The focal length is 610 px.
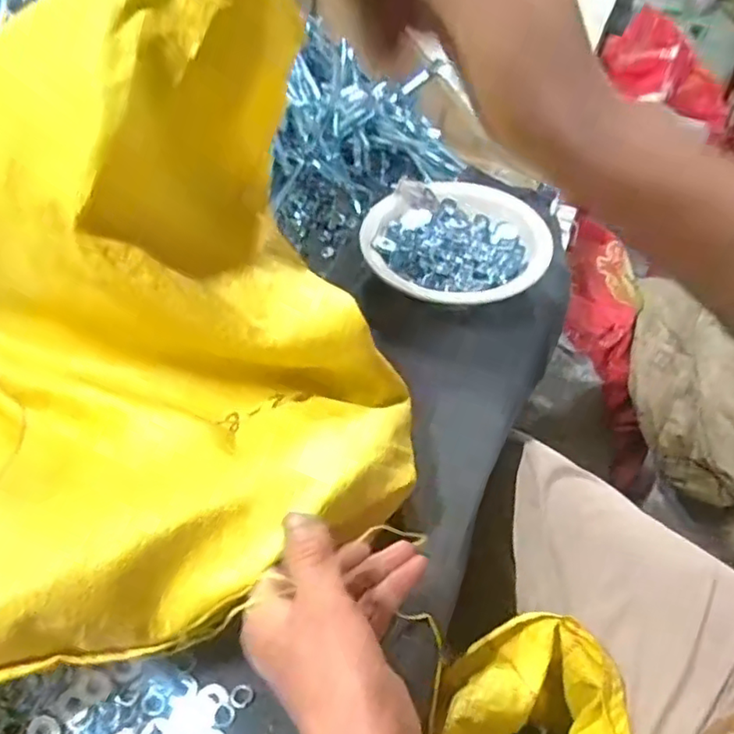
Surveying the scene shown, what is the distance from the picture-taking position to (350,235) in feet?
2.138

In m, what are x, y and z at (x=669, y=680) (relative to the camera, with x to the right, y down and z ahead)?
(0.233, 0.241, 0.426)

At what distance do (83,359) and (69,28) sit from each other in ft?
0.630

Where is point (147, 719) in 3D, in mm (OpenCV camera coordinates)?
(-124, 200, 327)

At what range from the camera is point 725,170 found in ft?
0.956

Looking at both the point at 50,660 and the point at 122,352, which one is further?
the point at 122,352

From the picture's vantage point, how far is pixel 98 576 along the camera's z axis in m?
0.288

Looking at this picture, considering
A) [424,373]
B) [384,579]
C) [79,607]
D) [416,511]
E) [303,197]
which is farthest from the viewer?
[303,197]

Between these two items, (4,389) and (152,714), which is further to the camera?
(4,389)

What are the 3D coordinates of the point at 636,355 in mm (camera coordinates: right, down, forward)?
(356, -12, 787)

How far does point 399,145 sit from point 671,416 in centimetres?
44.9

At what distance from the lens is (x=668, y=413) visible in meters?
0.726

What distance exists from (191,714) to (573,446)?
2.074ft

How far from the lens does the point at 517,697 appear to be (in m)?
0.399

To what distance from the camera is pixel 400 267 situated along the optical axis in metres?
0.569

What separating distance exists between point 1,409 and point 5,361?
3.2 cm

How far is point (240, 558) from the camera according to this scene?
315 millimetres

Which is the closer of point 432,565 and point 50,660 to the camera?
point 50,660

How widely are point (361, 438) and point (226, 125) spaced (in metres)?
0.218

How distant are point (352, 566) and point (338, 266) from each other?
1.214 ft

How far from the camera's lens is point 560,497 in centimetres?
50.8

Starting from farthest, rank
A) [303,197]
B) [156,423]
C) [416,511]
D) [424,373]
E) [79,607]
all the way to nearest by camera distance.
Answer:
[303,197] > [424,373] > [416,511] > [156,423] > [79,607]

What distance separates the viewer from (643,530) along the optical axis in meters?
0.490
